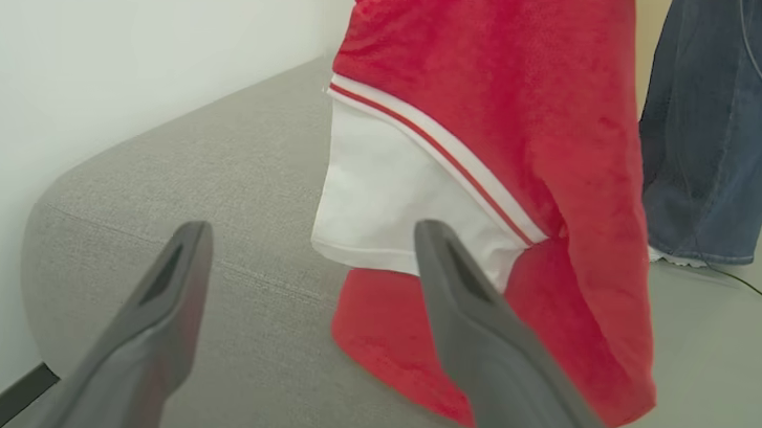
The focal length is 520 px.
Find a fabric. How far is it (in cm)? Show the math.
Pixel: (484, 61)
Edge pixels: (334, 124), (634, 111)
Size in pixels = sqrt((634 - 334)^2 + (124 - 111)^2) = 300 px
Actual size ≈ 16.1 cm
Distance from the camera = focal length * actual size / size in pixels = 520 * 16.1 / 300 = 27.9 cm
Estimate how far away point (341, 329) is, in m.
0.384
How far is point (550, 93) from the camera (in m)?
0.258
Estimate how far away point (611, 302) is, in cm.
24.6
